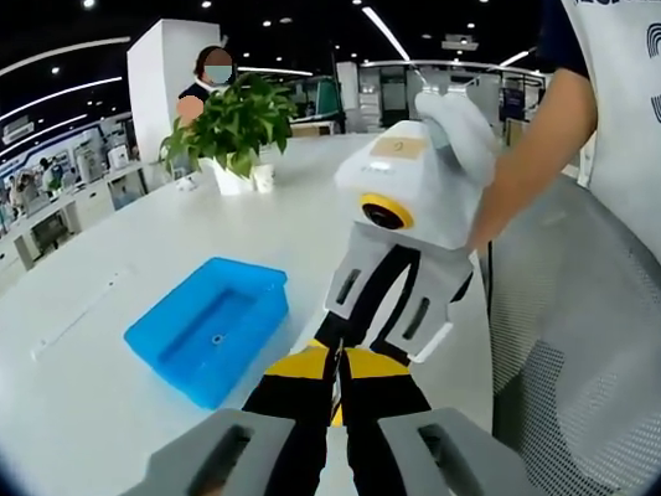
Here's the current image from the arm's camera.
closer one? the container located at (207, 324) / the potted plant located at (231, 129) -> The container is closer.
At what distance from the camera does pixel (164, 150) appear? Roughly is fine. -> 57 cm.
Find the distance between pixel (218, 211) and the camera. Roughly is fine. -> Close to 62 cm.
